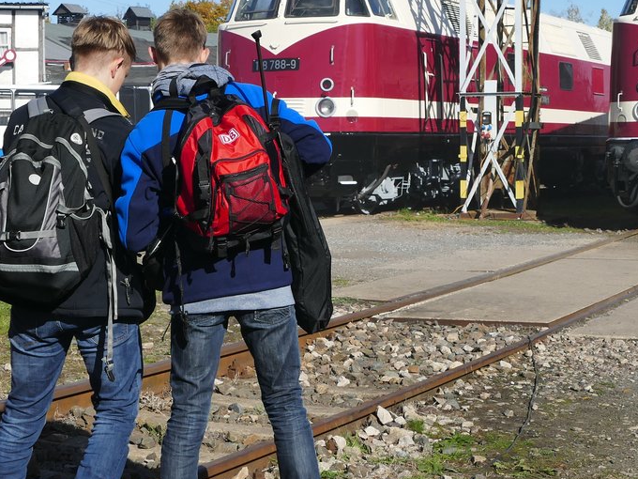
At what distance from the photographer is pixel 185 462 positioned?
429 centimetres

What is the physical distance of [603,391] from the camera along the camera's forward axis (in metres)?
7.70

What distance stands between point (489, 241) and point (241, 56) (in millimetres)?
5167

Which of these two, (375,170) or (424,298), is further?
(375,170)

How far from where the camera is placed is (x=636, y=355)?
8829mm

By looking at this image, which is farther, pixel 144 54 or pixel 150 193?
pixel 144 54

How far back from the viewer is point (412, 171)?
22.5m

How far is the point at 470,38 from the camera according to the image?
22.1m

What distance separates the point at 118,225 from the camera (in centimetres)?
416

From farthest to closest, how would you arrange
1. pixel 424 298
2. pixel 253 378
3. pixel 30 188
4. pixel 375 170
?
pixel 375 170 > pixel 424 298 > pixel 253 378 > pixel 30 188

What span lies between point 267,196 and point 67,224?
2.18ft

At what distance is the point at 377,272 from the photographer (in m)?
13.8

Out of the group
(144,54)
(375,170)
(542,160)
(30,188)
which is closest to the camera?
(30,188)

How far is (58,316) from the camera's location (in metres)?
4.09

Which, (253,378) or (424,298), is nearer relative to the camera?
(253,378)

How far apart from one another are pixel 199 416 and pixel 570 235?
1531 centimetres

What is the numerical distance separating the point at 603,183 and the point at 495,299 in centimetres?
1178

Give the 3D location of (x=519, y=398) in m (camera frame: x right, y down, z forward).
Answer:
(1.23, 0.98, 7.51)

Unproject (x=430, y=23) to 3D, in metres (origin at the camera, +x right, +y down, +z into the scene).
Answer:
(2.01, -3.92, 22.03)

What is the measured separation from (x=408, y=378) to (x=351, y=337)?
4.68 feet

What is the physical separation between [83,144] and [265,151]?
2.03ft

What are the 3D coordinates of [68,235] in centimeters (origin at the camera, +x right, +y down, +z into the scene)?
(-82, -1, 396)

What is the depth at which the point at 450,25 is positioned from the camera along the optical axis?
75.7ft
